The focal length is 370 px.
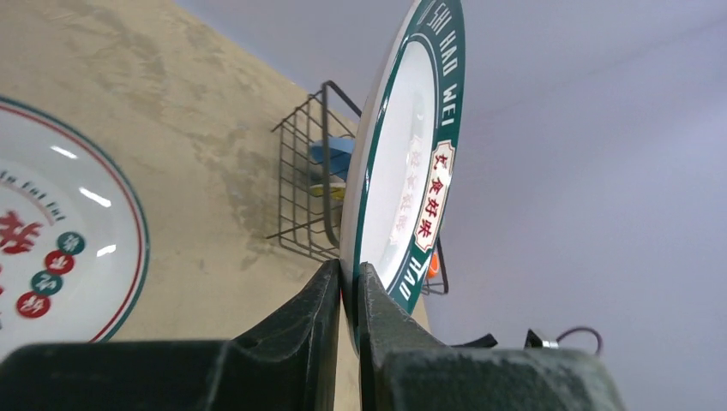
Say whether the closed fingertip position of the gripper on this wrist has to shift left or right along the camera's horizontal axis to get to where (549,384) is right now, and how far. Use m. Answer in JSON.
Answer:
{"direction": "right", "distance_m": 0.023}

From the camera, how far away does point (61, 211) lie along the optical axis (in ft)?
0.923

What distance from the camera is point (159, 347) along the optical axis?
34 mm

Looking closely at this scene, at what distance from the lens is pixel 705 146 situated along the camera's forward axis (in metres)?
0.747

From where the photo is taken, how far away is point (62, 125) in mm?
291

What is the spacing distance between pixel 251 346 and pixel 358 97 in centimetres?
74.8

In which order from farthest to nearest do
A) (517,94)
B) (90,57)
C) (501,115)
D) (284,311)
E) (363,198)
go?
(501,115), (517,94), (90,57), (363,198), (284,311)

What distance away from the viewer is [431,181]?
24.0 centimetres

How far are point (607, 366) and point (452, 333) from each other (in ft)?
1.085

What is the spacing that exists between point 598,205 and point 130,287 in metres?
0.882

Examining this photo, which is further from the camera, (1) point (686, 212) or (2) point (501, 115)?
(2) point (501, 115)

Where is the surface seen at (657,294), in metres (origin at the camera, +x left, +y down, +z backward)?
(-0.588, 0.179, -0.744)

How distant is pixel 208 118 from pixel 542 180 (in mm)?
752

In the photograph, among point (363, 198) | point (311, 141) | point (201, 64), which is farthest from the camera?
point (311, 141)

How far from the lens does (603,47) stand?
30.10 inches

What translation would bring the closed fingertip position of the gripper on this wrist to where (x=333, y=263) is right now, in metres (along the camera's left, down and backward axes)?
(0.006, -0.004, 0.012)

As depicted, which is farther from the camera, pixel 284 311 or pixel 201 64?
pixel 201 64

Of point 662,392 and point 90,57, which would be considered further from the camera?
point 662,392

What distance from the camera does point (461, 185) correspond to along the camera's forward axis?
976 millimetres

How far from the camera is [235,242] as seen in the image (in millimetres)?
434

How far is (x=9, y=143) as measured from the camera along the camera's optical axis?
26.6 centimetres

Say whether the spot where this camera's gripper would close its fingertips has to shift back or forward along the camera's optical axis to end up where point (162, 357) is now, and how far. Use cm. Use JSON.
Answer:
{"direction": "back", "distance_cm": 11.6}

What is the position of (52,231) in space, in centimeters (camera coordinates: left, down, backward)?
(23.6, 1.8, -27.4)

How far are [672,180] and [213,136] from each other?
2.894ft

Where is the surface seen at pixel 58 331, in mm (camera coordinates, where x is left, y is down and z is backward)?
(219, 89, -259)

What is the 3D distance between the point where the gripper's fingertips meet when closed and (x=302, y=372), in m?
0.096

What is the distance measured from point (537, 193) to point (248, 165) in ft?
2.261
